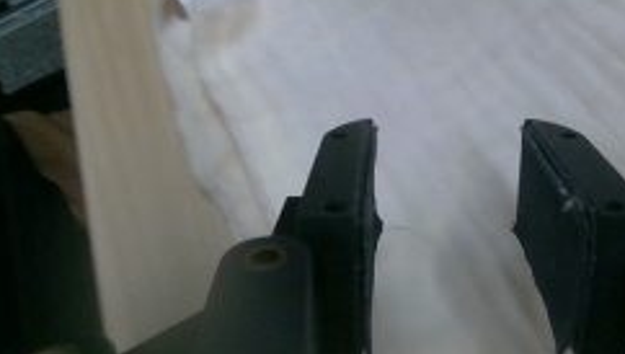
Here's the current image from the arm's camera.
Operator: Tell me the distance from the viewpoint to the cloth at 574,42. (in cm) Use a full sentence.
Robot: The cloth at 574,42 lies at roughly 13.9 centimetres from the camera.
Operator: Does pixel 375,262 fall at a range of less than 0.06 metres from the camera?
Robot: No
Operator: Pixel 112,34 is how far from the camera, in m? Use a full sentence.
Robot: Seen from the camera, pixel 112,34 lies at a depth of 0.194 metres.
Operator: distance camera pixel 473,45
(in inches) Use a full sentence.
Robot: Measured from the camera, pixel 473,45 is 5.8 inches away.
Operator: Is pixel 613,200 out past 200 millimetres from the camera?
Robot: No
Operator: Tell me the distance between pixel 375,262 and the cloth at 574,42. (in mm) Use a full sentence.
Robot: The distance separating pixel 375,262 and the cloth at 574,42 is roughly 78 millimetres.
